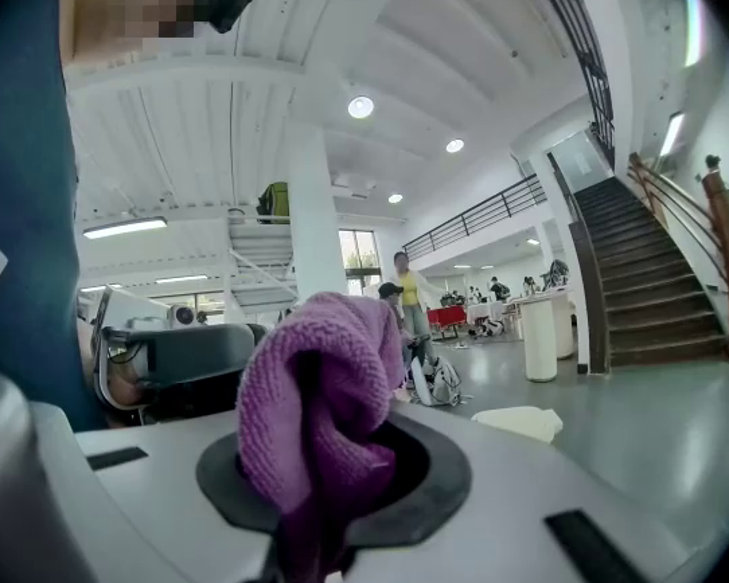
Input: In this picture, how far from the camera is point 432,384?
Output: 64.1 in
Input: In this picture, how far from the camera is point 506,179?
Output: 203.8 in
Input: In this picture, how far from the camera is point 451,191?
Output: 273.2 in
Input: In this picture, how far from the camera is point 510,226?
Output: 209.7 in
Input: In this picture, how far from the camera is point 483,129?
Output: 185.6 in
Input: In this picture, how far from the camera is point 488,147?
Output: 208.3 in
